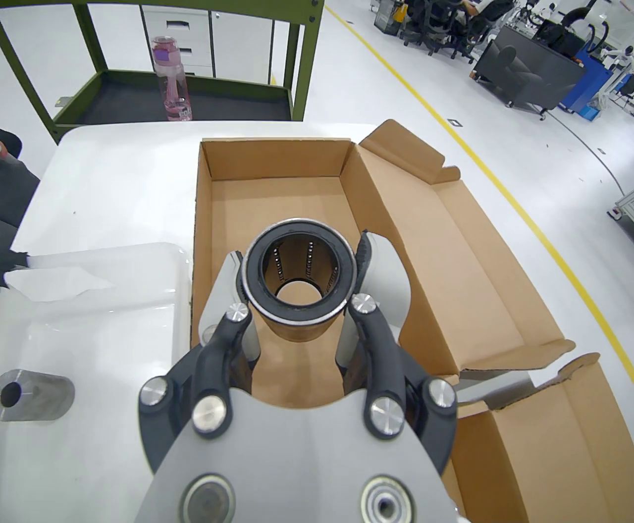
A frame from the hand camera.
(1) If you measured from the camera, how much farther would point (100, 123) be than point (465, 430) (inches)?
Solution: About 18.2 in.
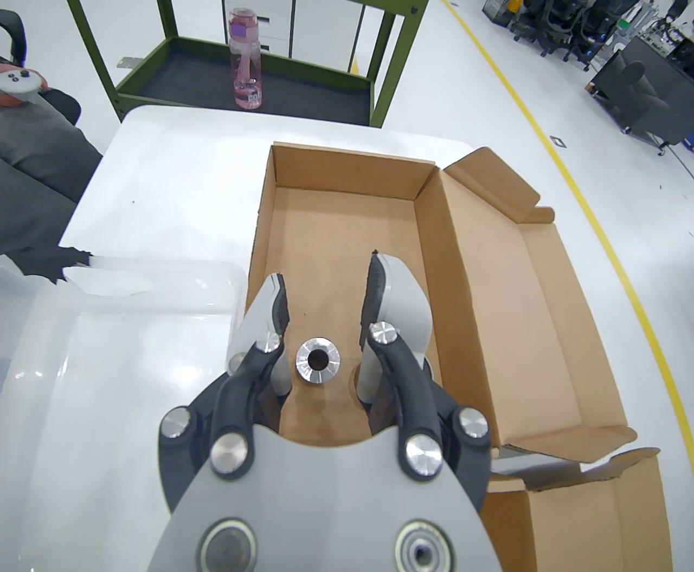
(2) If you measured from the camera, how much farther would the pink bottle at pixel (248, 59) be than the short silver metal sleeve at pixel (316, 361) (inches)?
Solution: About 15.4 in.
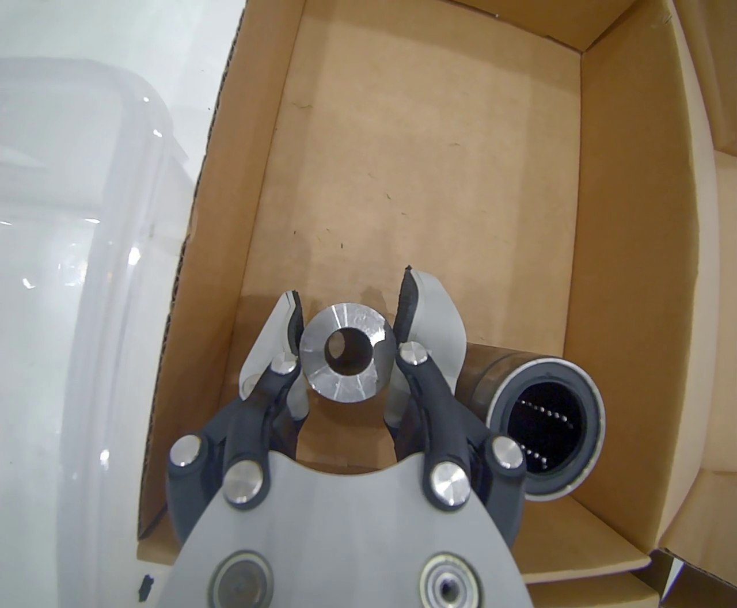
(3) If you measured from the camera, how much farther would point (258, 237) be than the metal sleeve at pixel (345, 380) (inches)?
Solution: About 2.0 in.
